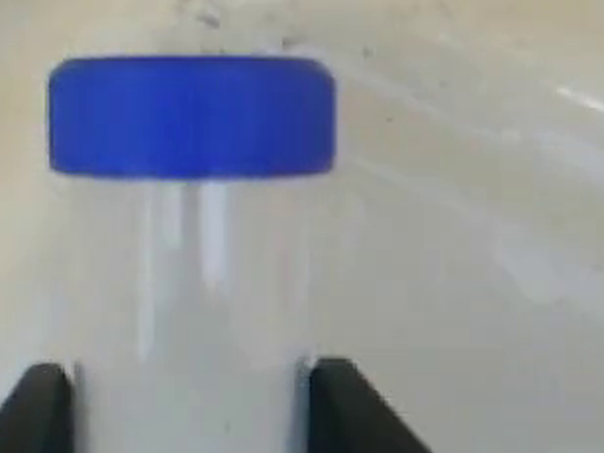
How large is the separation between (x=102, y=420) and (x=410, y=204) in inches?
2.82

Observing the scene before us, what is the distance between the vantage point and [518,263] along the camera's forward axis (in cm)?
15.5

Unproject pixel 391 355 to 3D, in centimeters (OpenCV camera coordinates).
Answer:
(1.4, 2.1, 16.0)

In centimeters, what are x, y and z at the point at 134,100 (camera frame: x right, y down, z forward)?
(-1.5, -1.1, 8.7)

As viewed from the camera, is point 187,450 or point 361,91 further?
point 361,91

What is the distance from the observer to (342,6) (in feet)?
0.51

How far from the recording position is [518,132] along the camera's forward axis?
0.502 ft

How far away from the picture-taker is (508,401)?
15.8 cm

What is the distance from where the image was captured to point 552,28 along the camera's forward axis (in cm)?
15.0

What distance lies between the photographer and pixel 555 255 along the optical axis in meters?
0.15

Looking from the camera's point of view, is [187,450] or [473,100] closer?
[187,450]

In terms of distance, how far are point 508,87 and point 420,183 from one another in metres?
0.02

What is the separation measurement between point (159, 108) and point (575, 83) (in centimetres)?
8.4

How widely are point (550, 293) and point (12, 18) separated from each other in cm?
9.5

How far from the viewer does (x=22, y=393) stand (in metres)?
0.10

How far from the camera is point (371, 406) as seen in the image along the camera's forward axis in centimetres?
10.8

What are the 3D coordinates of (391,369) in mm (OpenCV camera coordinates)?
(14, 23, 160)

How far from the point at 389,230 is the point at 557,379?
0.111ft

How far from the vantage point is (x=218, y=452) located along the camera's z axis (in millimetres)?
99
